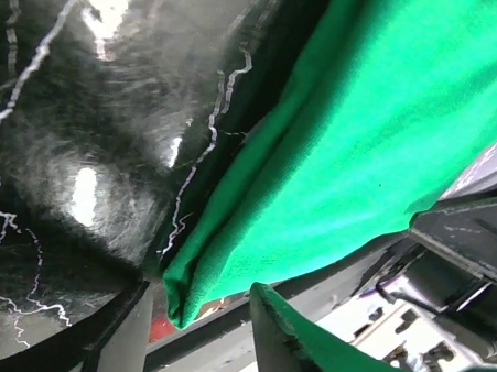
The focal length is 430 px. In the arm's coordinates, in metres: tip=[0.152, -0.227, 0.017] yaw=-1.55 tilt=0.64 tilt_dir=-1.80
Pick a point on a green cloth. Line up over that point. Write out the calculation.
Green cloth: at (425, 58)
Spot straight below the gripper: (195, 288)
Gap right in the image ≈ 0.082 m
Gap up in the image ≈ 0.058 m
Image right, in the arm's axes = (cos(yaw), sin(yaw)) = (cos(-1.55), sin(-1.55)) = (0.021, -1.000)
Image up, in the arm's axes = (-sin(yaw), cos(yaw)) = (1.000, 0.021)
Move = gap right * image right + gap up * image up = 0.082 * (0.021, -1.000) + 0.058 * (1.000, 0.021) = (0.060, -0.081) m
Target = tip + move = (0.152, -0.227) + (0.060, -0.081) = (0.212, -0.308) m
Length of the move = sqrt(0.060^2 + (-0.081)^2) = 0.101 m
Lined up already (within 0.02 m)? 0.101 >= 0.02, so no
